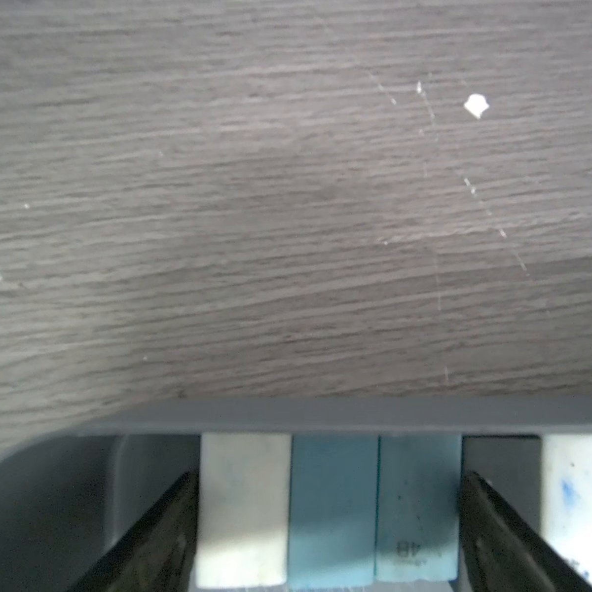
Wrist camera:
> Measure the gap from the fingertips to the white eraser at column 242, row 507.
~28 mm.
